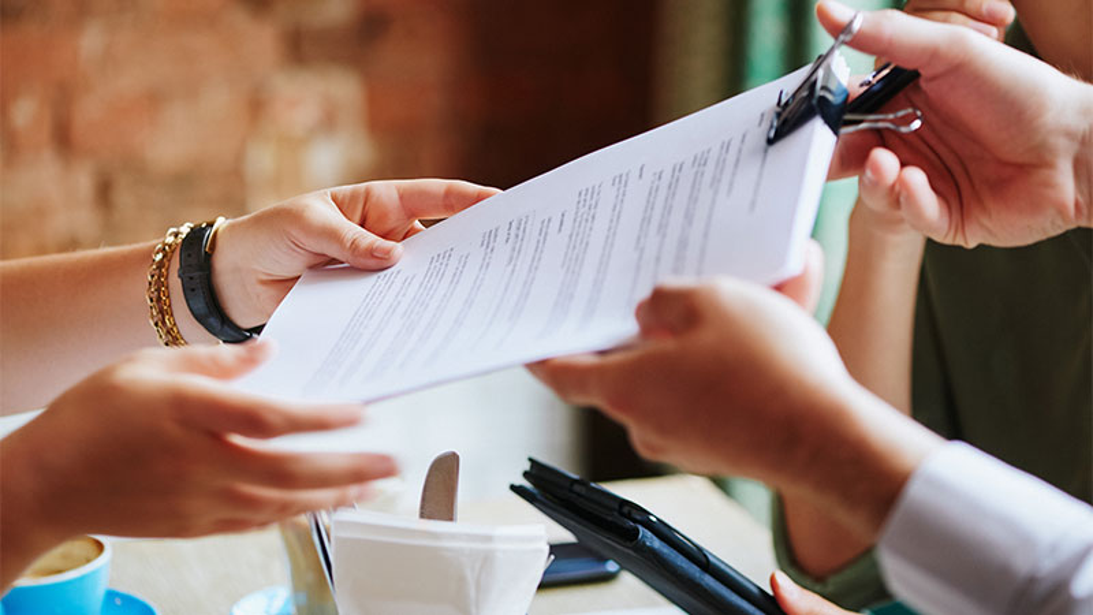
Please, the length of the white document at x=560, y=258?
Around 10.4 inches
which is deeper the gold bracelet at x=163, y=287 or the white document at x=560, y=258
The gold bracelet
